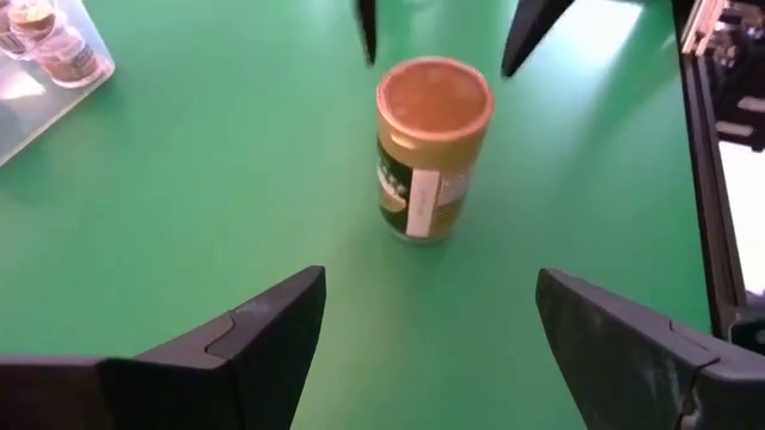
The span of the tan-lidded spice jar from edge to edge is 54 mm.
